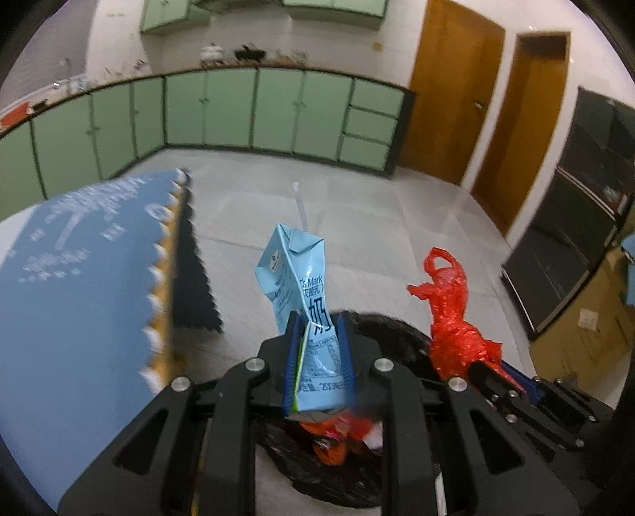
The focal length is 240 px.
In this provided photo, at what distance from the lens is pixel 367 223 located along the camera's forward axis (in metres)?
1.30

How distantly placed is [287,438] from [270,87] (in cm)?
202.9

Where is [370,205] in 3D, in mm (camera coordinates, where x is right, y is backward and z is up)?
(321, -1483, 349)

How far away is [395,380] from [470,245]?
1.60m

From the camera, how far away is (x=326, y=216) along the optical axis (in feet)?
4.23

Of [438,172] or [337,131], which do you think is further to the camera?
[438,172]

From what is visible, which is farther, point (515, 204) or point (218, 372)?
point (515, 204)

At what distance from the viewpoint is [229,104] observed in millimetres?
1603

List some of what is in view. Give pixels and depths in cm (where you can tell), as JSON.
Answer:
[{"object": "crumpled blue milk carton", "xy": [321, 357], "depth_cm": 10.8}, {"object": "crumpled light-blue milk carton", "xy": [298, 286], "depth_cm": 13.8}, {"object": "blue tablecloth", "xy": [79, 286]}]

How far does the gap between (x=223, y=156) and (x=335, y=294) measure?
5.278 feet

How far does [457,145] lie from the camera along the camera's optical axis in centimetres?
206.3

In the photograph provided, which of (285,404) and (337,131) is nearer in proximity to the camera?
(285,404)

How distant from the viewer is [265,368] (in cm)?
7.9

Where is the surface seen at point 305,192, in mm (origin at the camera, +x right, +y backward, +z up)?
(-86, -1463, 419)

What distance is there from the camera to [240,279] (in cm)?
86.3

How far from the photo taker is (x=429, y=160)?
87.65 inches

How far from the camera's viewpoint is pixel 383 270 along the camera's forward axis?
3.365ft

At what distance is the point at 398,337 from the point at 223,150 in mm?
2102
